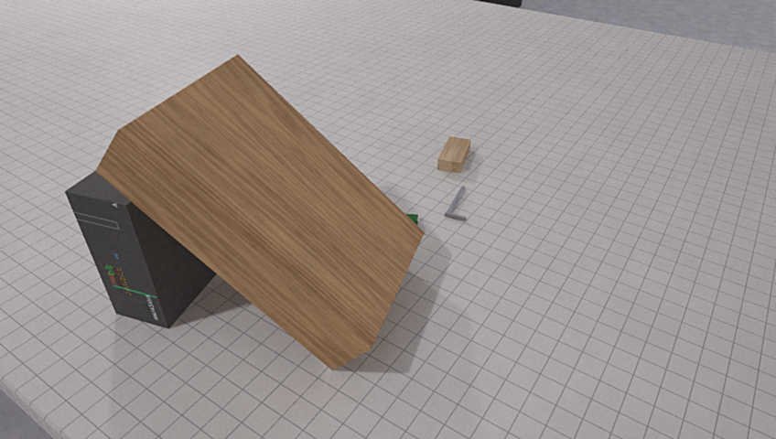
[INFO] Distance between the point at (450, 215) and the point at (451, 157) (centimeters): 9
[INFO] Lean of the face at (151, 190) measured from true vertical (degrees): 0
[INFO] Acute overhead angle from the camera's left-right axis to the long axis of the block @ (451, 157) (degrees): 72
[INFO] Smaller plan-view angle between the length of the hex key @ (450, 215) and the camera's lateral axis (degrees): 67
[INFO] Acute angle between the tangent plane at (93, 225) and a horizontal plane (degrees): 90
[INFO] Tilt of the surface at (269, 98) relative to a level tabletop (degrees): 41
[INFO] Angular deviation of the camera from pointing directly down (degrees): 53
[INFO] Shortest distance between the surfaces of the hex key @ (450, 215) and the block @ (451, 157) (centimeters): 3
